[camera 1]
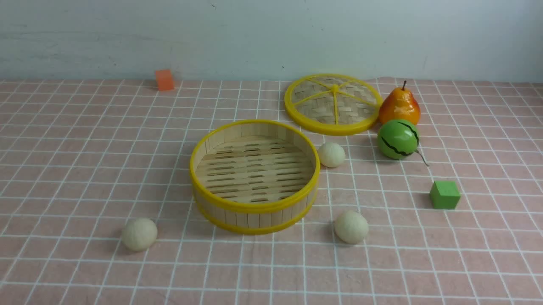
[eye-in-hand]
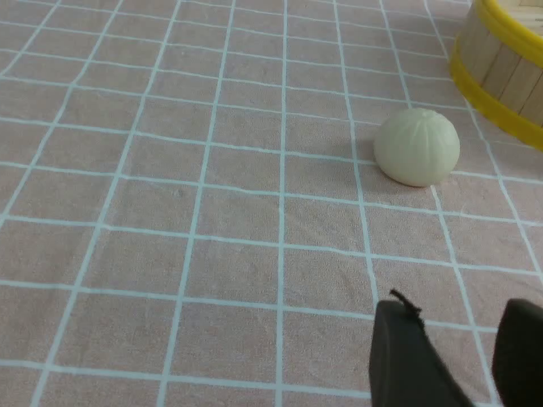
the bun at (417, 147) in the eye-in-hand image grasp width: 0.051 metres
